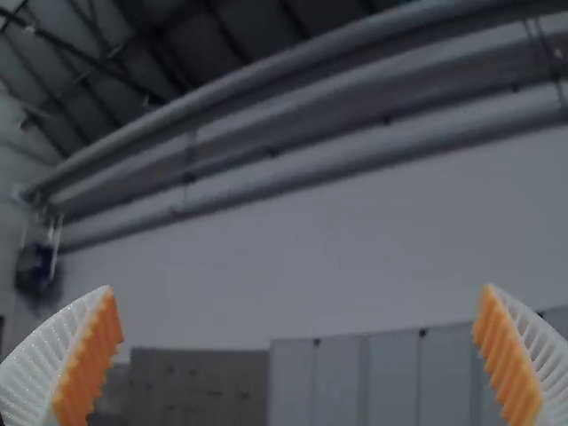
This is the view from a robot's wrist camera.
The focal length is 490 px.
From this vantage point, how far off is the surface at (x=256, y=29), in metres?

1.853 m

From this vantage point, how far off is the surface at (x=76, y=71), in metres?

2.041 m

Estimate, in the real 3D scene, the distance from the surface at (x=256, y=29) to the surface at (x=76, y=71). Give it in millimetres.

906 mm

